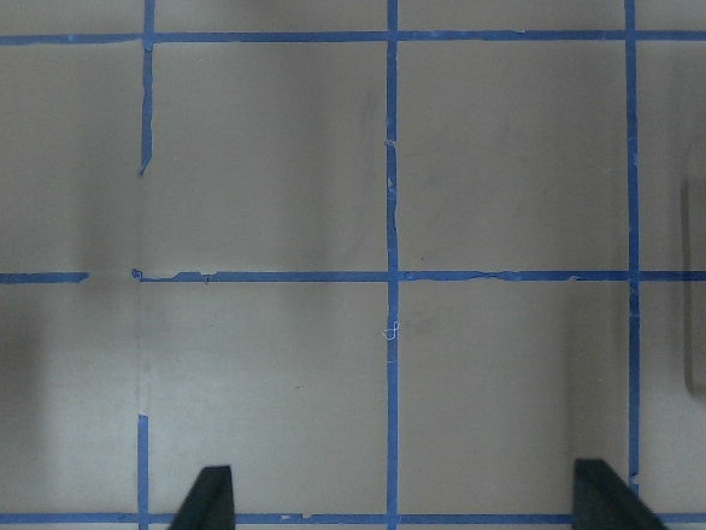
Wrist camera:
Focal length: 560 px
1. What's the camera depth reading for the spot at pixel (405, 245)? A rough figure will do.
55 cm.
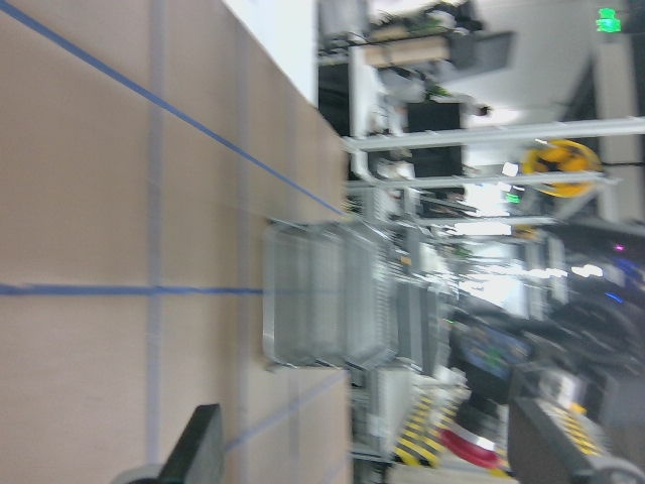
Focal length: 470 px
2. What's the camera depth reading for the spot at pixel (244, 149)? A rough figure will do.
60 cm.
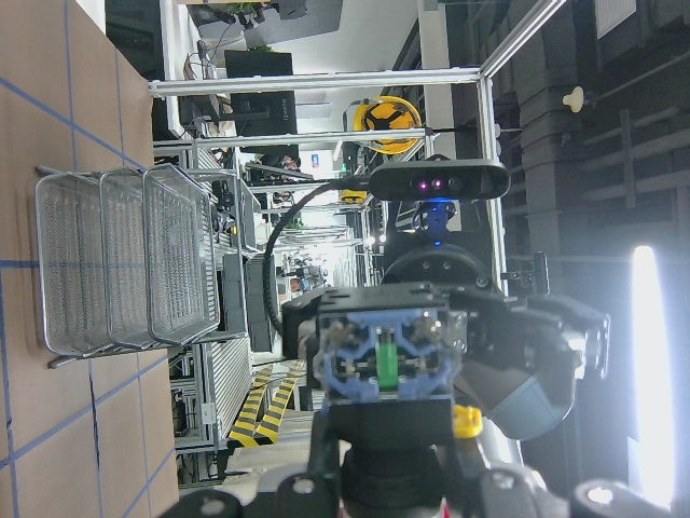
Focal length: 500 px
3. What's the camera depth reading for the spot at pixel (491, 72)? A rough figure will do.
130 cm.
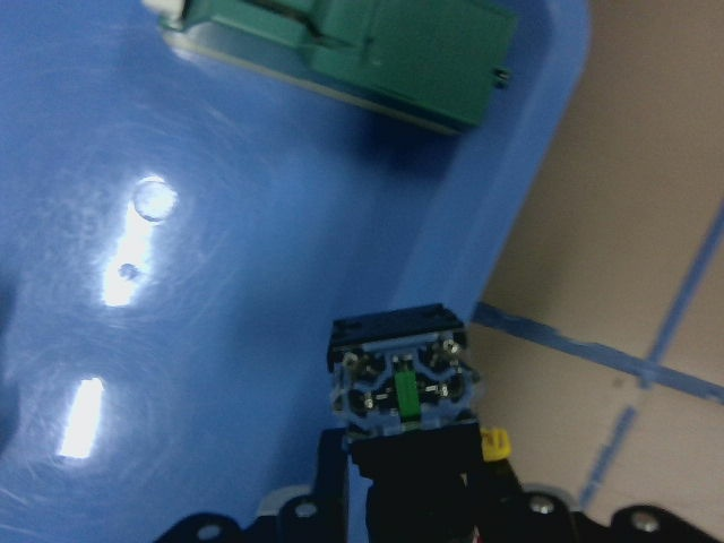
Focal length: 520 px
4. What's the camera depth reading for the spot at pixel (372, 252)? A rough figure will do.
21 cm.
